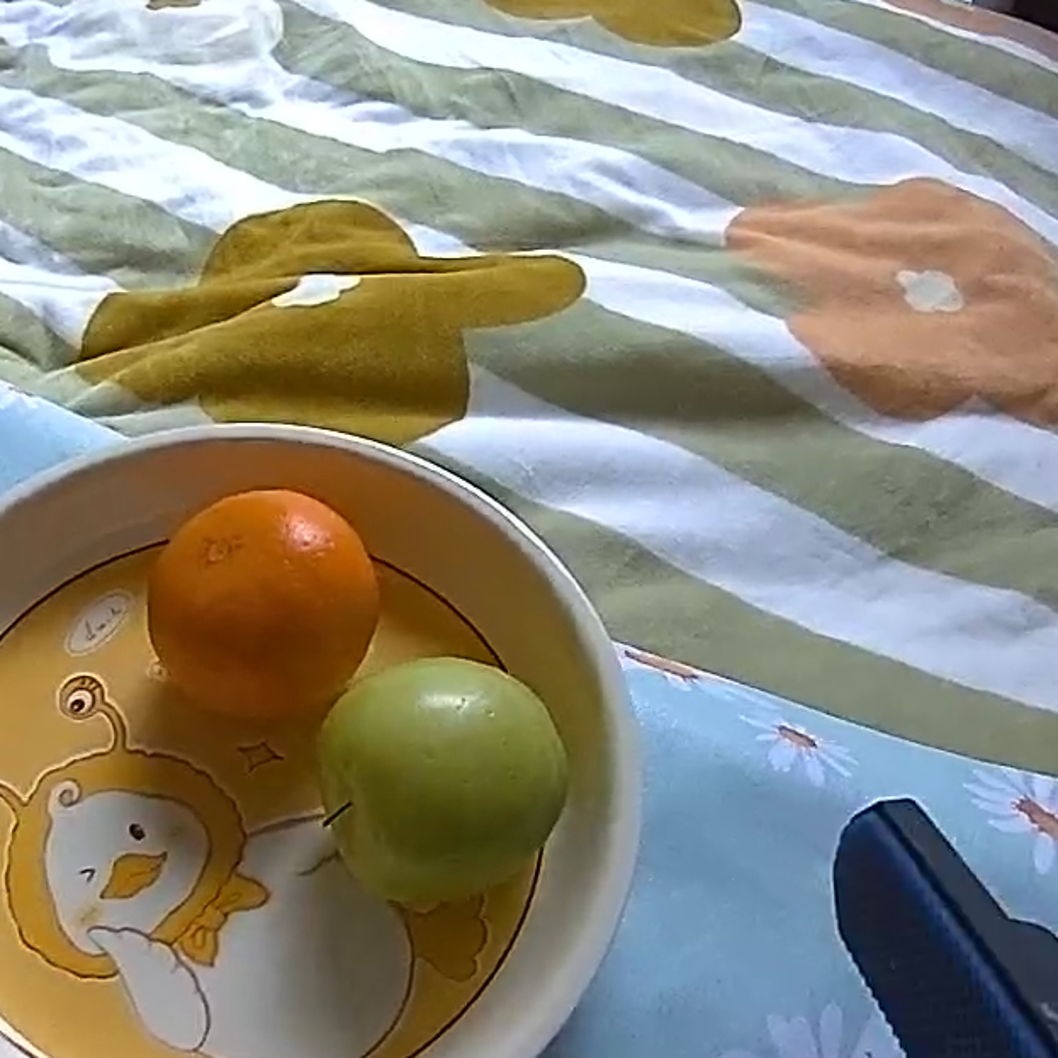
Q: When passing the green apple over to the orange at pixel 264,602, does the object travel rightward in the photo?
Options: no | yes
A: no
Q: From the camera's view, the orange at pixel 264,602 is on which side of the green apple: right or left?
Options: left | right
A: left
Q: Plotting raw top-origin pixel (x, y) centers on a standard y-up chart, which point sits nearer the chart's top, the orange at pixel 264,602 or the green apple?
Options: the orange | the green apple
A: the green apple
